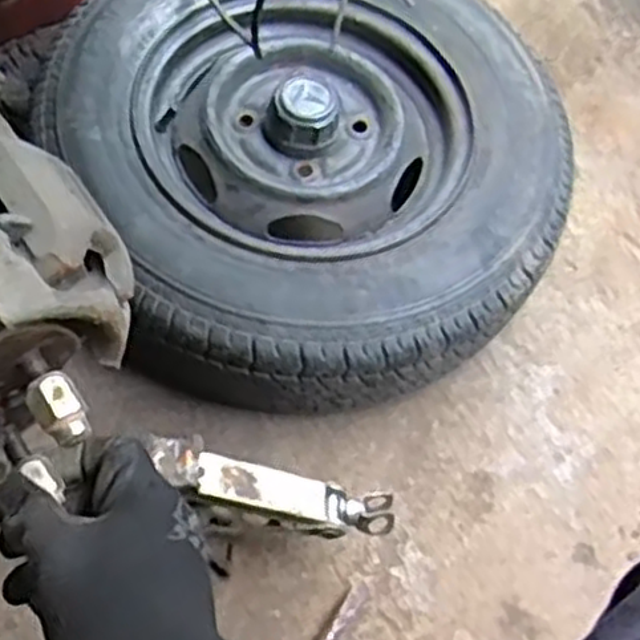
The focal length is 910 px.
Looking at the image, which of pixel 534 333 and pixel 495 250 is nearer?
pixel 495 250

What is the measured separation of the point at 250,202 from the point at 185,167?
83 mm

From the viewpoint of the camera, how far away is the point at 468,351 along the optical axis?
0.833m

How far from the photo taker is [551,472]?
0.914 meters

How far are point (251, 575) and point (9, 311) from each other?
0.521m

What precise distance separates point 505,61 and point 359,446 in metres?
0.417

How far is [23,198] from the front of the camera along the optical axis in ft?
1.252

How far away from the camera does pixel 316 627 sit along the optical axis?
80.6cm

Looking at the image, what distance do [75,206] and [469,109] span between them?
604 mm

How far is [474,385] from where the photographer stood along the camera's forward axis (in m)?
0.947

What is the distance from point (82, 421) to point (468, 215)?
20.72 inches

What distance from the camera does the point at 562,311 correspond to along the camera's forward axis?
3.285ft

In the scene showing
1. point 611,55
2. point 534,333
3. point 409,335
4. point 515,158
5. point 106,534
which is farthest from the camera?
point 611,55

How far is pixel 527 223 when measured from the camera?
85.4 centimetres

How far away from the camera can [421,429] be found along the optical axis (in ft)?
3.004

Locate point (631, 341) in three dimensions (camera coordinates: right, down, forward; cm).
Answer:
(32.7, 2.3, 100.2)

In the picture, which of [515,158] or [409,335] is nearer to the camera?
[409,335]

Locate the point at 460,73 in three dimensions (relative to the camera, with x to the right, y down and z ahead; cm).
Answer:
(14.0, -25.0, 93.7)

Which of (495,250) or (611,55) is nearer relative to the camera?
(495,250)

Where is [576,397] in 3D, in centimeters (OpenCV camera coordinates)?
(25.9, 7.9, 95.5)

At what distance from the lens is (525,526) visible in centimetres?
88.4

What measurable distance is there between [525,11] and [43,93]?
670 millimetres

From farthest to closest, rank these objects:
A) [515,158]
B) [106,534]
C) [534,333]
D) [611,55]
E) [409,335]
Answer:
[611,55], [534,333], [515,158], [409,335], [106,534]
